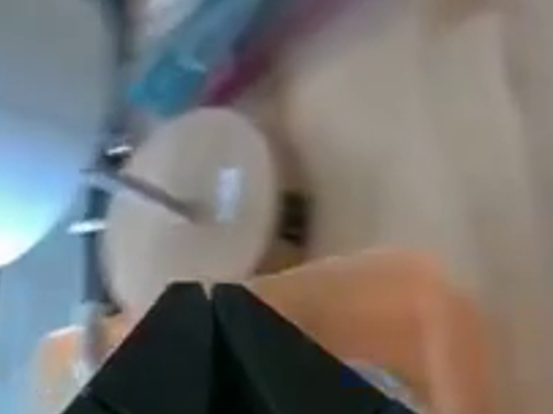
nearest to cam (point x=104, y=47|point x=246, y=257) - Point x=104, y=47
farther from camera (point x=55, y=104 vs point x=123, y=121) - Point x=123, y=121
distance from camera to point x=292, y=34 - 581 millimetres
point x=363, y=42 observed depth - 542 millimetres
